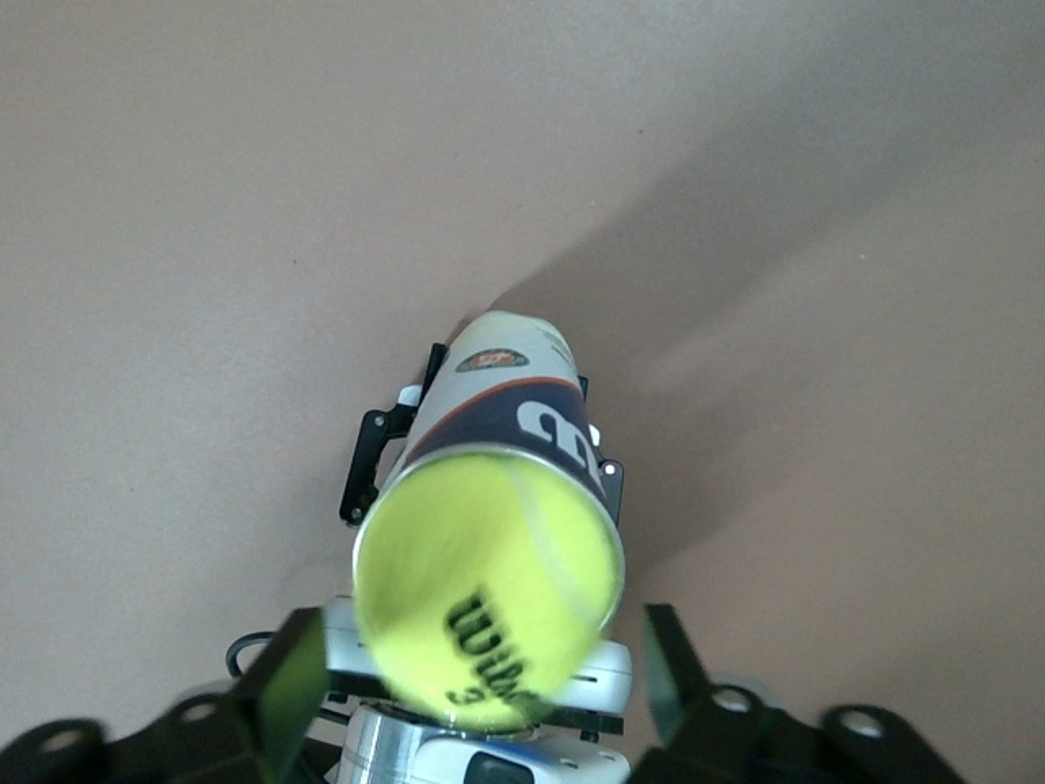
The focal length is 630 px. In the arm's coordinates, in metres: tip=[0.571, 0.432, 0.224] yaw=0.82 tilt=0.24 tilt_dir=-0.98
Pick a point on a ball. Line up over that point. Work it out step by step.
Ball: at (490, 588)
Where the gripper would land: (484, 624)
Error right in the picture ≈ 0.004 m
Error up in the picture ≈ 0.027 m
Picture right, in the arm's axes = (cos(yaw), sin(yaw)) = (cos(0.82), sin(0.82)) = (0.682, 0.731)
Picture up, in the arm's axes = (-sin(yaw), cos(yaw)) = (-0.731, 0.682)
Move = error right * picture right + error up * picture up = 0.004 * (0.682, 0.731) + 0.027 * (-0.731, 0.682) = (-0.017, 0.021) m
Target = tip + move = (0.571, 0.432) + (-0.017, 0.021) = (0.554, 0.453) m
Distance to move = sqrt((-0.017)^2 + 0.021^2) = 0.027 m
Lined up before the move (within 0.02 m)? 0.027 >= 0.02, so no
